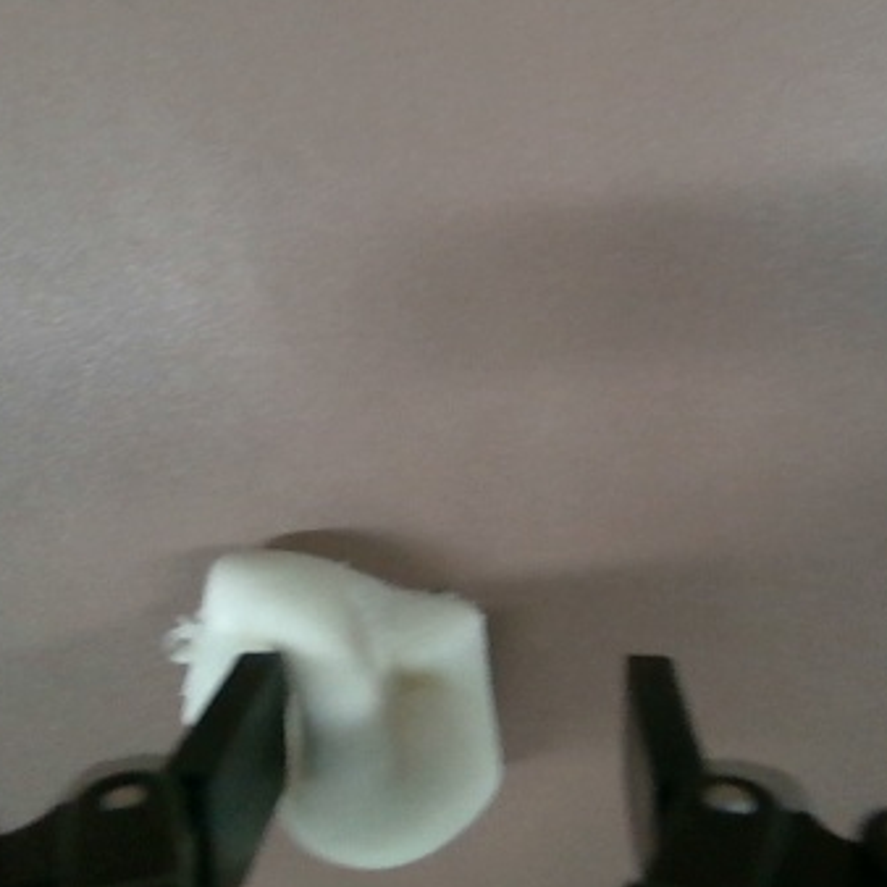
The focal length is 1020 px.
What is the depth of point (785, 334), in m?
0.180
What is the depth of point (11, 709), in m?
0.180
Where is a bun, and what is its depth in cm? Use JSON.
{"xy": [355, 704], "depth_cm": 15.1}
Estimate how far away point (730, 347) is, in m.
0.180
